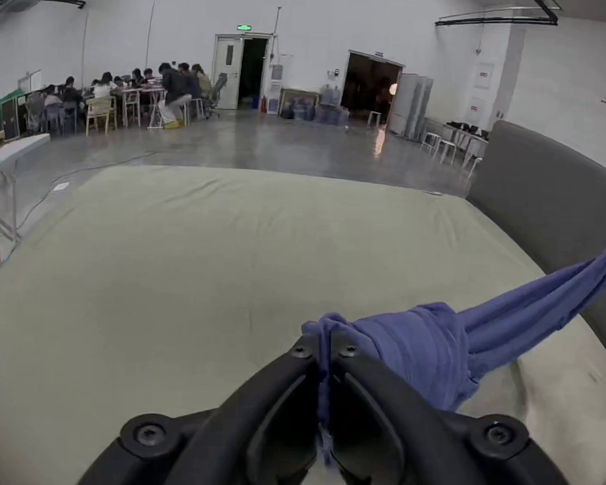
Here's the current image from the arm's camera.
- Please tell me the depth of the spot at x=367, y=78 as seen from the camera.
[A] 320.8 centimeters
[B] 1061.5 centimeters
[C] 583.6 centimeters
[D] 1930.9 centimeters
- [C] 583.6 centimeters
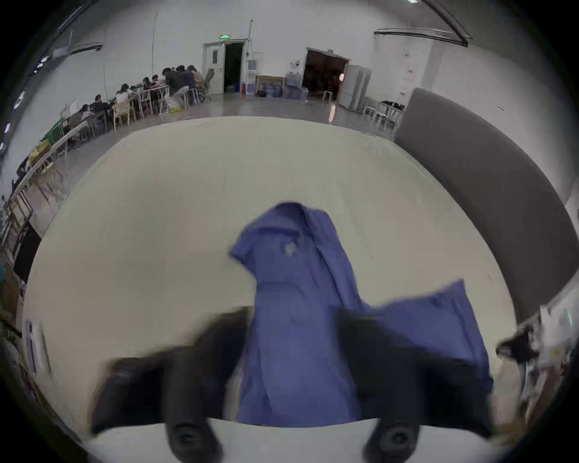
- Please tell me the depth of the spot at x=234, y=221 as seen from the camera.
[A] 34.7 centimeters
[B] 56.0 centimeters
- [A] 34.7 centimeters
